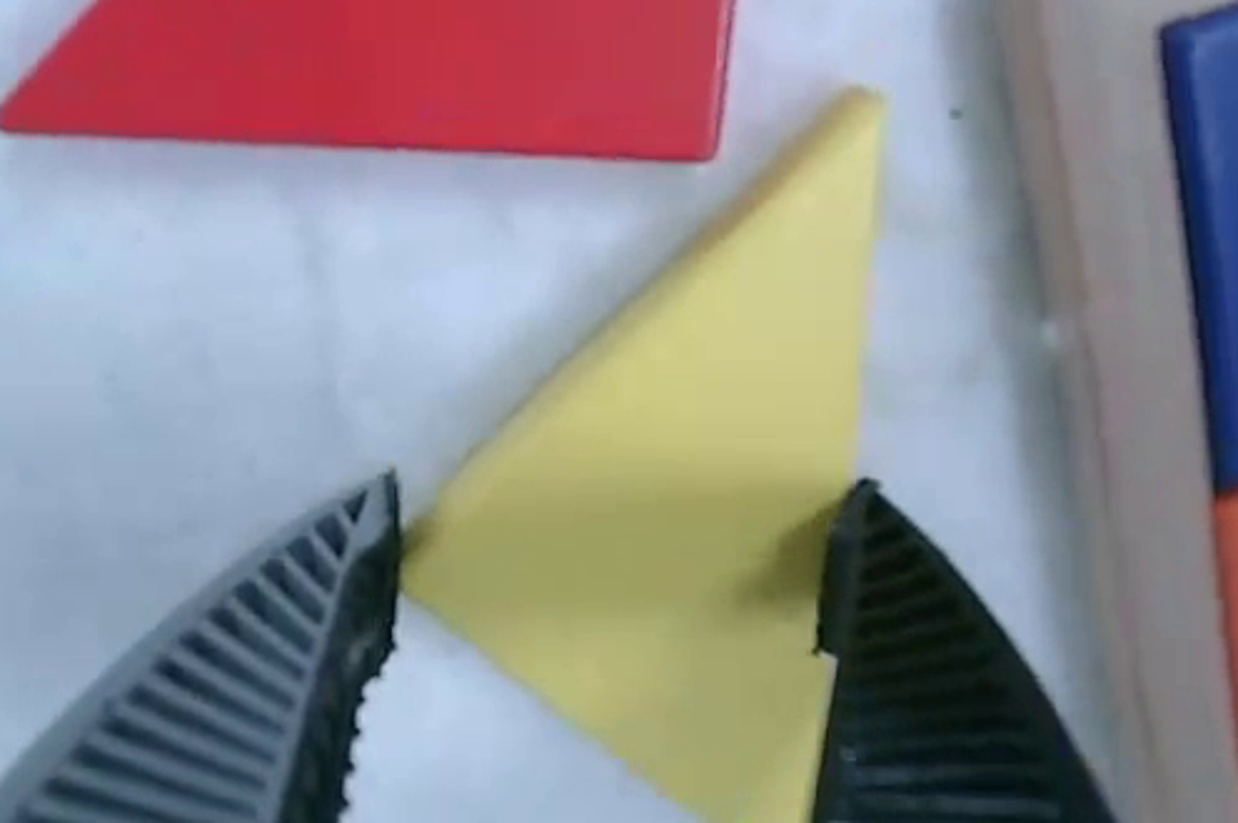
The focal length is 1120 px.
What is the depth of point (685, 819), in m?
0.144
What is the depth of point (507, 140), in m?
0.109
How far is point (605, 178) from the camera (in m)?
0.117
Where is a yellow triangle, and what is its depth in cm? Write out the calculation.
Location: (627, 549)
Edges: (485, 447), (847, 485)
Size in the image = √((847 - 485)² + (485 - 447)²) = 364 px
Real size ≈ 3.9 cm
Distance from the camera = focal length × real size / size in the image = 1120 × 3.9 / 364 = 12.0 cm
